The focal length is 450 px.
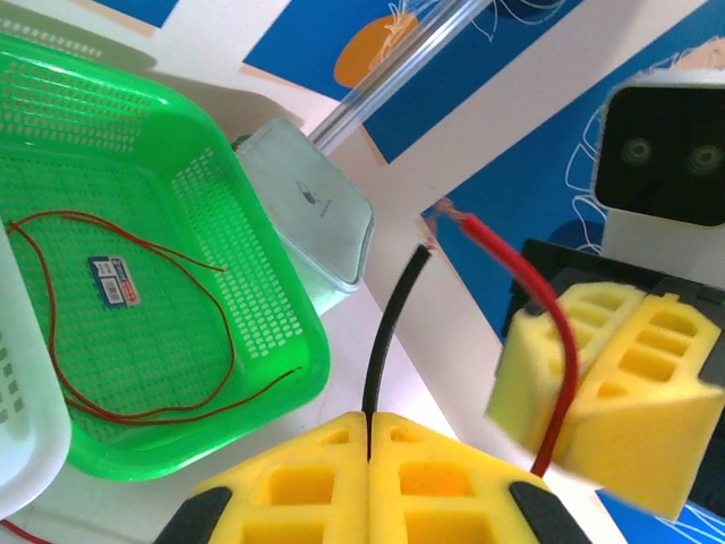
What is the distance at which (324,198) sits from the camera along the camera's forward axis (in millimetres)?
651

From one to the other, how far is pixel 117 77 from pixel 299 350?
1.076 ft

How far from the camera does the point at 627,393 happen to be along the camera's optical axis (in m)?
0.097

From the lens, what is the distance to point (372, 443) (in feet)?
0.254

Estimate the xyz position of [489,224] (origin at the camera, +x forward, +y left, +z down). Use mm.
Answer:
(751, -214, -78)

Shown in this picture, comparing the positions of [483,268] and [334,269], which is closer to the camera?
[334,269]

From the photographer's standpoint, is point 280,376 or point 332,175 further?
point 332,175

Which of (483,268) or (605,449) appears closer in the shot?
(605,449)

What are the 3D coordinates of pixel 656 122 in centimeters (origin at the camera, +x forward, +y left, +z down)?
(13.2, -8.8, -4.5)

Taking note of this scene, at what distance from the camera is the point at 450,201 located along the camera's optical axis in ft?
2.555

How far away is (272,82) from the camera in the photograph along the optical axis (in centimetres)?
66.7

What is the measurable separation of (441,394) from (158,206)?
58.0cm

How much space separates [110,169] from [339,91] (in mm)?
431

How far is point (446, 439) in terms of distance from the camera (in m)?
0.079

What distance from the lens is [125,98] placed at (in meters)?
0.455

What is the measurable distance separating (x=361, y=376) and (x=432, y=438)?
56.9 cm

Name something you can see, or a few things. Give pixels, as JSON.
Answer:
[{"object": "black wire", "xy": [391, 329]}]

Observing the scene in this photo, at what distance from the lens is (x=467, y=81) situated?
742 mm
